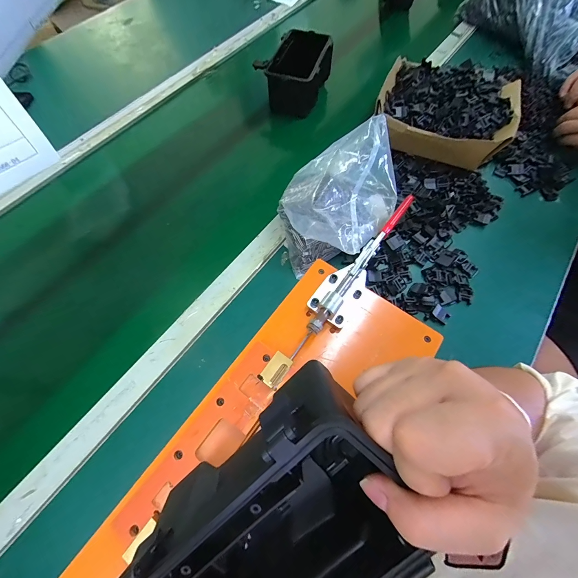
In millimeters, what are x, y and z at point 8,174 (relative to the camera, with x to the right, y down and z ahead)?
(-158, -65, 163)

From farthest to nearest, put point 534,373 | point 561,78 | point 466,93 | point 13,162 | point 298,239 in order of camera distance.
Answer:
point 561,78
point 466,93
point 298,239
point 534,373
point 13,162

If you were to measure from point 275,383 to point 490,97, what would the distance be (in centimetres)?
58.5

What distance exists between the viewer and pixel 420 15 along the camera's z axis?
3.043ft

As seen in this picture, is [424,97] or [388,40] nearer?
[424,97]

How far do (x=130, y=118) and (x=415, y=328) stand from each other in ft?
2.250

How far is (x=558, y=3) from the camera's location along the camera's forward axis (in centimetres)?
58.2

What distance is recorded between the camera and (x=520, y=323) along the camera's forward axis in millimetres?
490

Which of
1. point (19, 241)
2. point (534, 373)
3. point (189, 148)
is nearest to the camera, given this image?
point (534, 373)

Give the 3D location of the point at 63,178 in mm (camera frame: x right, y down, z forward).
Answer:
(-771, -378, 991)

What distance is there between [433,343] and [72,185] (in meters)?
1.222

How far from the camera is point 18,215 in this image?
3.223 feet

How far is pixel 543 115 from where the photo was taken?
55.6 centimetres

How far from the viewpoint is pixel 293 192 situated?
0.429 meters

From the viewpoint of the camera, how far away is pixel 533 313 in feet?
1.620

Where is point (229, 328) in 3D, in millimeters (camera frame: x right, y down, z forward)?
(-85, 56, 415)

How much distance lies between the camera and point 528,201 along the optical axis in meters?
0.530

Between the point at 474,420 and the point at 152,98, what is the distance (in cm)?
81.4

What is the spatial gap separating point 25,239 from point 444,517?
1337 millimetres

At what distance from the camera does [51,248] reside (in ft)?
3.438

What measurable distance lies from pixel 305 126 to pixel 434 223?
0.460 metres

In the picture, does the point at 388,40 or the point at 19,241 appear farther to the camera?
the point at 19,241

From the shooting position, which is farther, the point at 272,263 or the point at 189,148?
the point at 189,148
